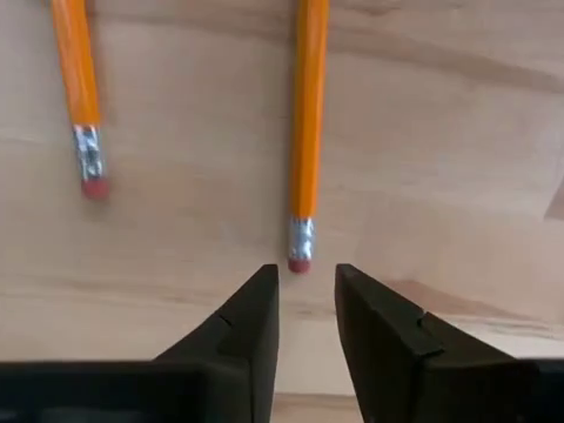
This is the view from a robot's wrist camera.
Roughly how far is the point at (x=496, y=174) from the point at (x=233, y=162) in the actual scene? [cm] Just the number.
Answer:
8
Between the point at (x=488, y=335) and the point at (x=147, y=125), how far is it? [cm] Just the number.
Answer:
15
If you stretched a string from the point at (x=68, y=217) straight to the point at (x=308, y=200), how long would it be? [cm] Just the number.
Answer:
7
